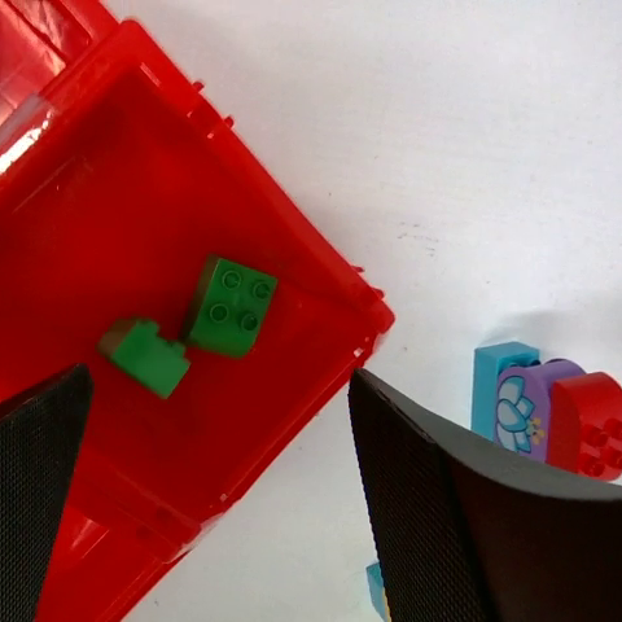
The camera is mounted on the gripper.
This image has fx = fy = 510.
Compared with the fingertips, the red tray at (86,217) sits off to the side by 2.5 in left.
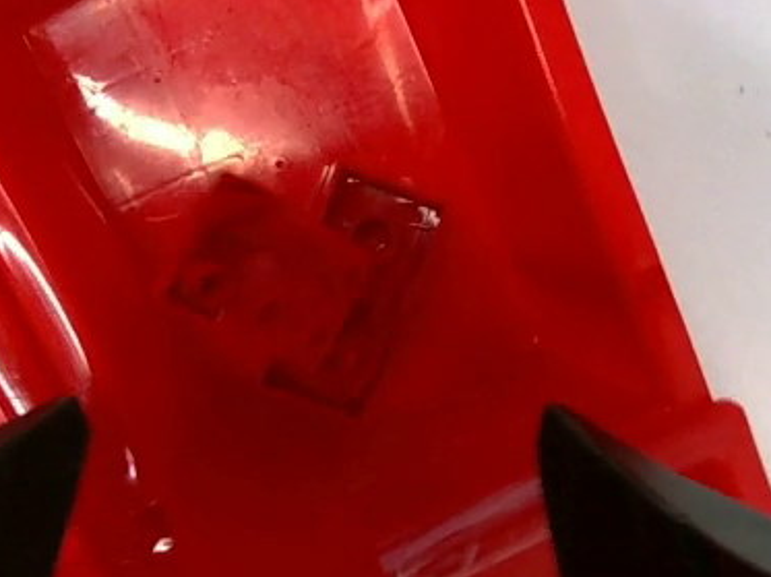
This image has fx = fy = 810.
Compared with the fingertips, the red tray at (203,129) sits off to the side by 1.3 in left.
